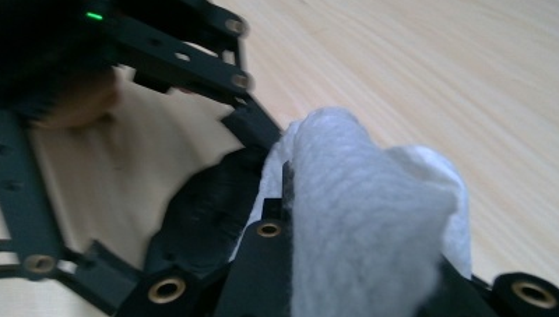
<question>dist the white wipe at column 368, row 222 to the surface at column 27, row 264? Reply in plain English.</question>
<answer>Straight line: 93 millimetres.</answer>
<question>Under 30 millimetres from the camera, the white wipe at column 368, row 222?</question>
<answer>No.</answer>
<question>What's the extra depth of the surface at column 528, row 16 beyond the surface at column 369, row 73? Reply in plain English.</question>
<answer>Something like 63 millimetres.</answer>
<question>what's the gap in depth from the surface at column 27, row 238 to the surface at column 44, row 310
Reply in plain English.</question>
<answer>Depth difference is 36 millimetres.</answer>
<question>What is the distance between the camera and the surface at column 27, row 264? Reply in plain English.</question>
<answer>It's 86 millimetres away.</answer>
<question>distance camera the surface at column 194, row 11
Reply in plain English.</question>
<answer>I'd estimate 112 millimetres.</answer>
<question>Let me check the distance from the surface at column 369, row 73 to the surface at column 27, row 238. Reply in plain English.</question>
<answer>It's about 207 millimetres.</answer>
